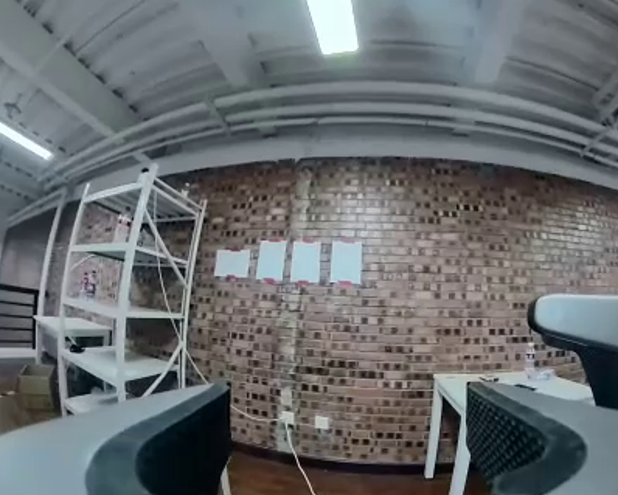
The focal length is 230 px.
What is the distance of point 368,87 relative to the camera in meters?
1.39

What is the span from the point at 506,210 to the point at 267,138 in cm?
211.5

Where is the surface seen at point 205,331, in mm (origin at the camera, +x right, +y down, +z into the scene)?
(-827, 637, 1741)

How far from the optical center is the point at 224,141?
2.26 metres

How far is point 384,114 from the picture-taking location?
1603 mm

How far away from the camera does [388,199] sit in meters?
1.66

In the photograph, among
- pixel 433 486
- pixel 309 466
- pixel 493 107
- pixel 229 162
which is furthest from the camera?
pixel 229 162

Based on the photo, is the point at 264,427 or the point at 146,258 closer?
the point at 264,427

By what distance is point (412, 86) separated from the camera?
129.9cm

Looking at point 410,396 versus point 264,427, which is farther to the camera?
point 264,427

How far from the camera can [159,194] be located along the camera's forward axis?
5.360ft

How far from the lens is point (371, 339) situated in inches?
55.89

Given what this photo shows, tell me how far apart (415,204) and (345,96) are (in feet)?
3.26

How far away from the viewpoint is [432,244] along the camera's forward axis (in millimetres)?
1489

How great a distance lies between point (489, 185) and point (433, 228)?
633 millimetres

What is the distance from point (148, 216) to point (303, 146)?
4.294ft

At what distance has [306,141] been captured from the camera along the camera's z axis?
6.553 ft

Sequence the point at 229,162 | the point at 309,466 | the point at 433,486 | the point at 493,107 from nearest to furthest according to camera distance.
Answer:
1. the point at 433,486
2. the point at 309,466
3. the point at 493,107
4. the point at 229,162

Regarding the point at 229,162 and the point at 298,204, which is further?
the point at 229,162

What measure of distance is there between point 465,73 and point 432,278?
1.57 m

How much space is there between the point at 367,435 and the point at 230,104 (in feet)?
8.46

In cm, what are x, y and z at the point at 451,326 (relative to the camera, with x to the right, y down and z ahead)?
(92.6, 51.4, 130.2)

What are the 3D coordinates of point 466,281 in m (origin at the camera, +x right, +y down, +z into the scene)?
(1.063, 0.216, 1.355)
